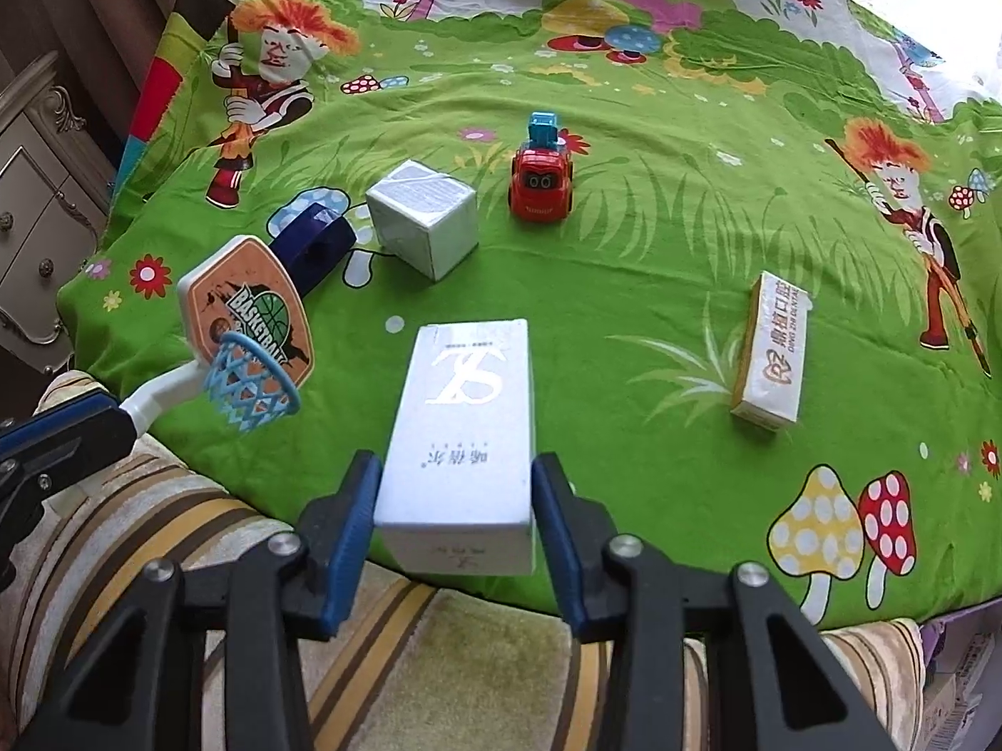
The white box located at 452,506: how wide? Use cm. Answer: 4.0
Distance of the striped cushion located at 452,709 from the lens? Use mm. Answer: 90
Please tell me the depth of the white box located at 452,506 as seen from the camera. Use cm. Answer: 10.3
